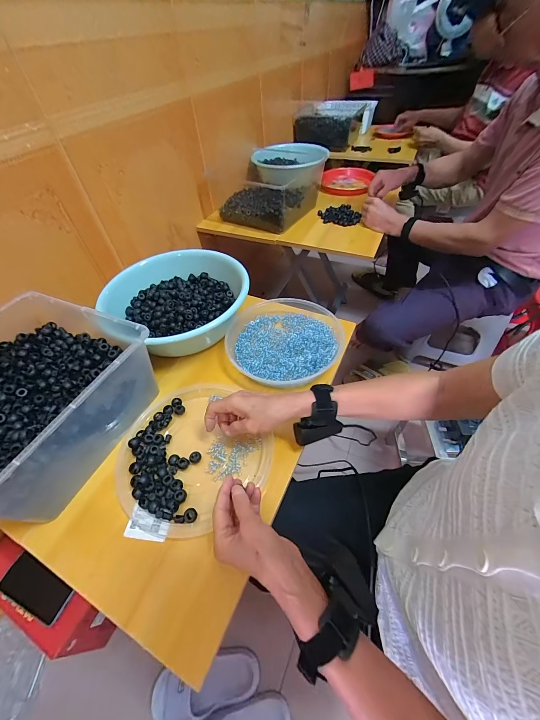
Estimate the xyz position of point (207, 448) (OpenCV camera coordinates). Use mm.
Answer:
(-100, 140, 458)

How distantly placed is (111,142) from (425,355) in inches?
45.17

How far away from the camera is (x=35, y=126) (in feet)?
1.667

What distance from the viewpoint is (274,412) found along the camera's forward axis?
15.44 inches

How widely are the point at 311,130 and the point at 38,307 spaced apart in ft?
4.502

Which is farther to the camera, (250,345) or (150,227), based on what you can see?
(150,227)

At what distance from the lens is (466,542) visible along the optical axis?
235 mm

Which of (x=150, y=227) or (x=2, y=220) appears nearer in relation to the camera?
(x=2, y=220)

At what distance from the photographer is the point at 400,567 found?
1.067ft

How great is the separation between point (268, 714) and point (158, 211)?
120.4 cm

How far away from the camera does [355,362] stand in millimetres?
1192

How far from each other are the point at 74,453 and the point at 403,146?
66.87 inches

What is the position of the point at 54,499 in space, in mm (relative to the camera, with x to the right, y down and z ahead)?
(-299, 193, 399)

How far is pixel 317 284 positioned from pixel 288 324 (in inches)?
37.09

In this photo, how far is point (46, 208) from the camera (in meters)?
0.562

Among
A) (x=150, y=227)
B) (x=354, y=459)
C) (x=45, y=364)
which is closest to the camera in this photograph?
(x=45, y=364)

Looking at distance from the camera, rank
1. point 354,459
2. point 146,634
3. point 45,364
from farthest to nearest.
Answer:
point 354,459, point 45,364, point 146,634

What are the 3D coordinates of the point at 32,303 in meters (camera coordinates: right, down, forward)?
(-0.434, -0.104, 0.527)

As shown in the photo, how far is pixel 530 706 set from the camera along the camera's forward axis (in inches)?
6.09

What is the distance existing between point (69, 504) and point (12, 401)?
19.0cm

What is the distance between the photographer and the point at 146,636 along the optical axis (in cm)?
31.9

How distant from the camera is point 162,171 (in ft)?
2.522

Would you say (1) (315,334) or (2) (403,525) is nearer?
(2) (403,525)
